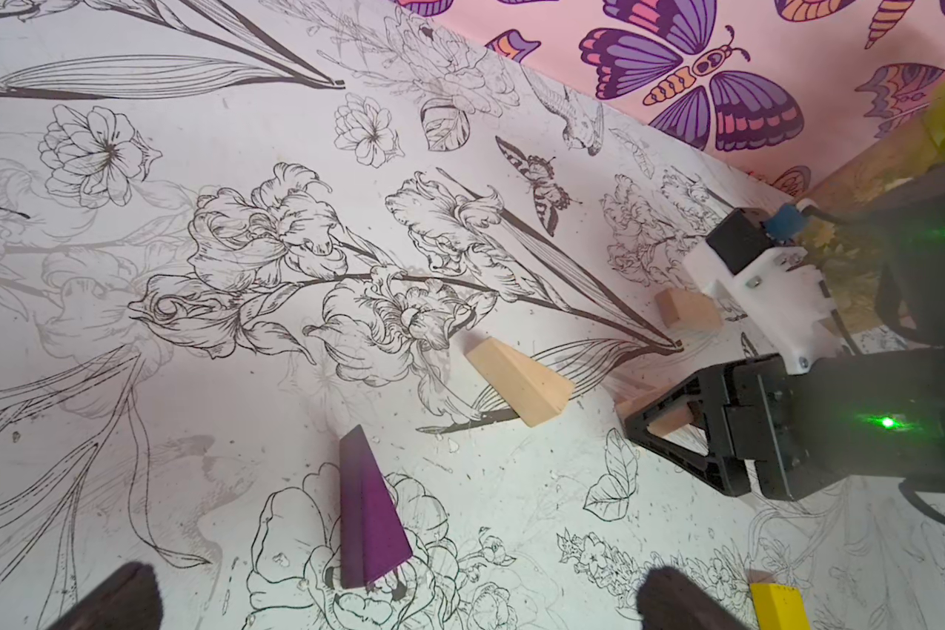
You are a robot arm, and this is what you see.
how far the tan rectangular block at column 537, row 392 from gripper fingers 21.4 cm
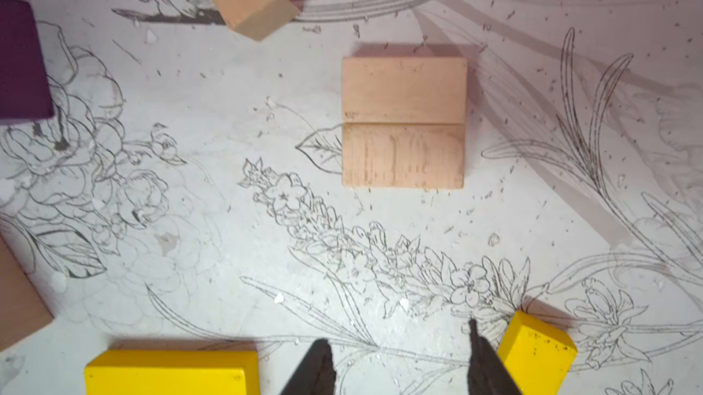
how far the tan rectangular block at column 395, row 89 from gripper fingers 11.1 cm
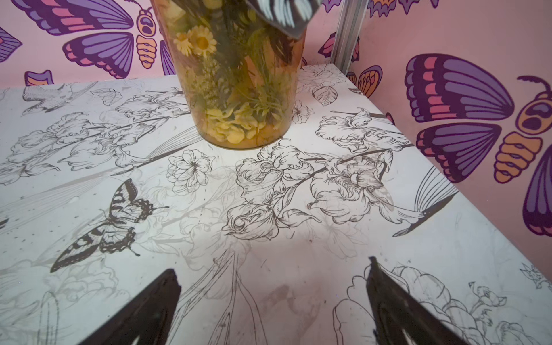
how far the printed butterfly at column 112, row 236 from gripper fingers 16.6 cm
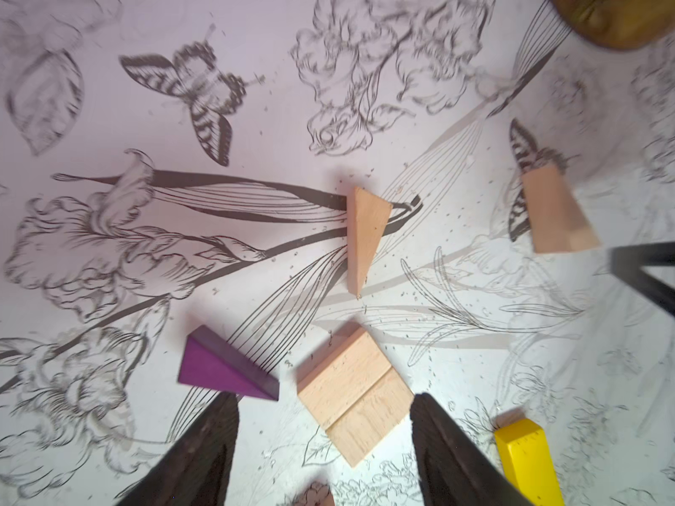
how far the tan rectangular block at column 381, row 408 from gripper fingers 11.0 cm
